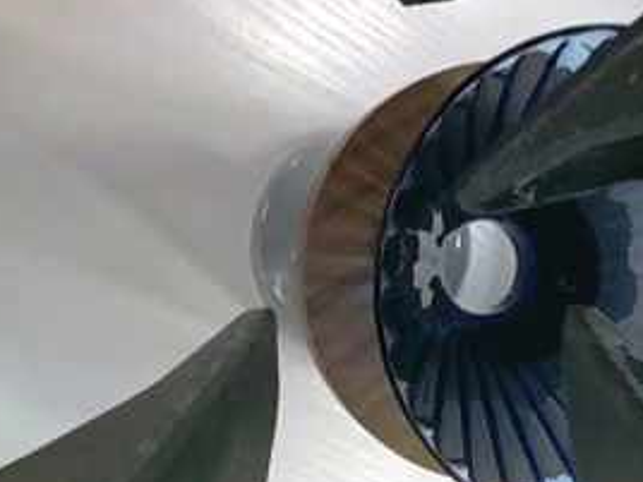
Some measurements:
Query: Is the surface at (x=524, y=252) less than 40 centimeters away from where the picture was taken?
Result: yes
Query: What's the distance to the surface at (x=473, y=394) from the camera position? Tell me briefly.
Result: Looking through the camera, the surface at (x=473, y=394) is about 20.0 centimeters away.
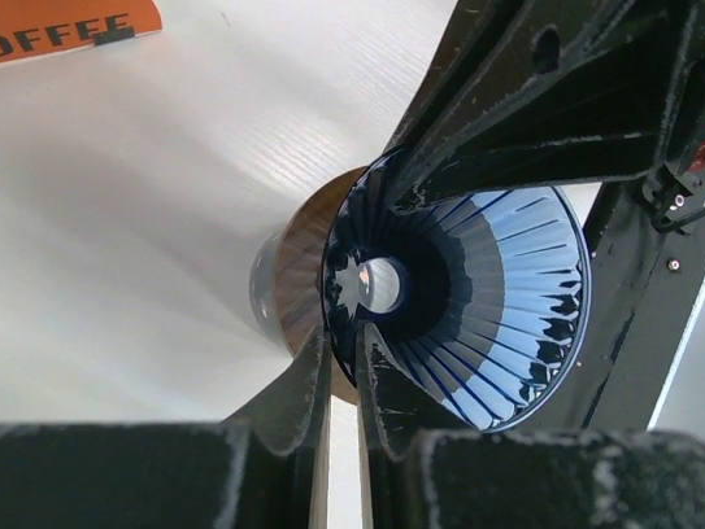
Query: Is the surface at (x=669, y=419) less than 80 centimeters away from where the picture was taken?
Result: yes
Query: What's the distance to the surface at (x=575, y=239) from the camera position? Tell me briefly.
Result: Looking through the camera, the surface at (x=575, y=239) is about 18.0 centimeters away.
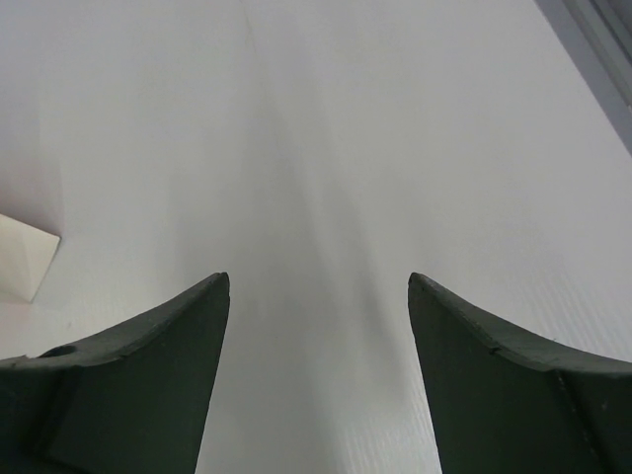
Query: Is the surface at (x=400, y=223) less than 20 centimeters away from where the picture was taken?
Result: no
Query: What's the distance to the surface at (x=239, y=316) from the camera position? Tell me briefly.
Result: Looking through the camera, the surface at (x=239, y=316) is about 26.5 centimeters away.
